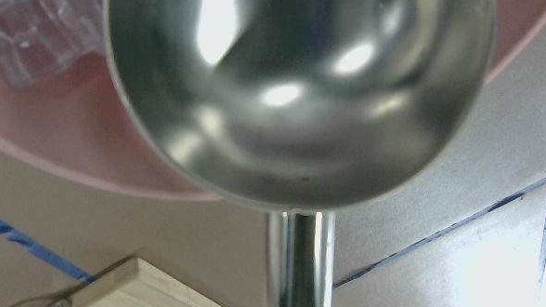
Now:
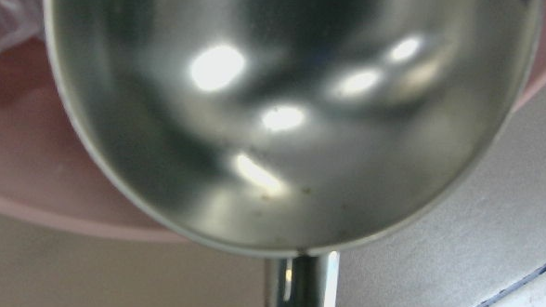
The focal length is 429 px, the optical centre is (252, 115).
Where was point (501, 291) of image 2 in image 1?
[453, 224]
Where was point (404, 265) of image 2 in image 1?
[371, 202]
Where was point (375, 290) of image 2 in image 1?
[345, 221]
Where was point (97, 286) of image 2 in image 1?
[119, 215]
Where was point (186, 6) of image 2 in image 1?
hidden
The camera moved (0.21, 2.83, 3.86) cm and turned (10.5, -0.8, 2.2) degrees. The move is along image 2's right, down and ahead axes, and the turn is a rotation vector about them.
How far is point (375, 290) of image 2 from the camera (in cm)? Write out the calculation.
Match in image 1: (345, 221)
Lens distortion: small
With the camera's turn undone = (345, 221) rotated by (-10.5, 0.8, -2.2) degrees = (363, 306)
Disparity in y = 306 - 290 = 16 px
Pixels from centre = 306 - 115 = 191 px
Depth = (focal length * move down - pixels from centre * move ahead) / disparity = (429 * 2.83 - 191 * 3.86) / 16 = (1214.07 - 737.26) / 16 = 476.81 / 16 = 29.8 cm
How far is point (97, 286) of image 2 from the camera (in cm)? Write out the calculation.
Match in image 1: (119, 215)
Lens distortion: small
With the camera's turn undone = (119, 215) rotated by (-10.5, 0.8, -2.2) degrees = (123, 307)
Disparity in x = 123 - 97 = 26 px
Pixels from centre = 123 - 252 = -129 px
Depth = (focal length * move right - pixels from centre * move ahead) / disparity = (429 * 0.21 - (-129) * 3.86) / 26 = (90.09 - (-497.94)) / 26 = 588.03 / 26 = 22.6 cm
